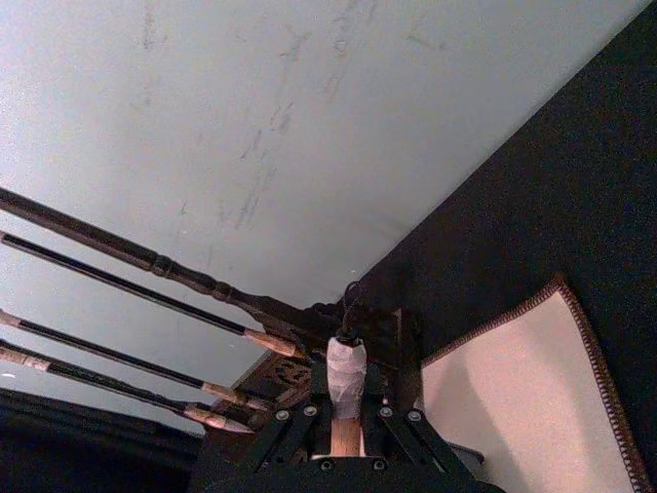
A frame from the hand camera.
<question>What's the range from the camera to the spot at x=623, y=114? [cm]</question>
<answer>23.4 centimeters</answer>
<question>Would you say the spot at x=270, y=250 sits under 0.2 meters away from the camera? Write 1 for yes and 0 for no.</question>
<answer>0</answer>
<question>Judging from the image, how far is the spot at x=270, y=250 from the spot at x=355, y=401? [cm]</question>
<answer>34.8 centimeters</answer>
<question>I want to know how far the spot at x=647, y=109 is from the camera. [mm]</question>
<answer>221 millimeters</answer>
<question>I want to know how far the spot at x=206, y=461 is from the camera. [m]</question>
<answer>0.848 meters</answer>
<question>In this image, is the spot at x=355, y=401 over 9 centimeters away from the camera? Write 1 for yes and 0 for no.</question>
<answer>1</answer>
